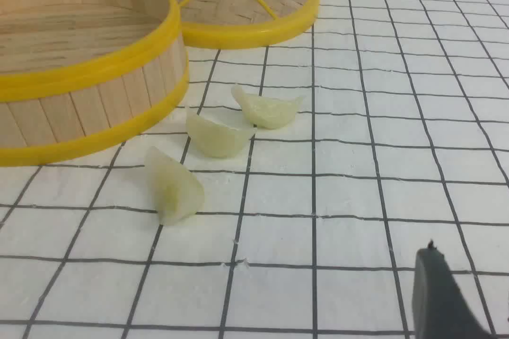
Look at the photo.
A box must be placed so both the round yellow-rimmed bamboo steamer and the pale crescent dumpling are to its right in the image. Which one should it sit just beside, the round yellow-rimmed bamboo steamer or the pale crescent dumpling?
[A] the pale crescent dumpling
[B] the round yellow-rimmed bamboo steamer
B
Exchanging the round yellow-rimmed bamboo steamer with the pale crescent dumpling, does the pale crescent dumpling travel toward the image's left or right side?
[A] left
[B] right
A
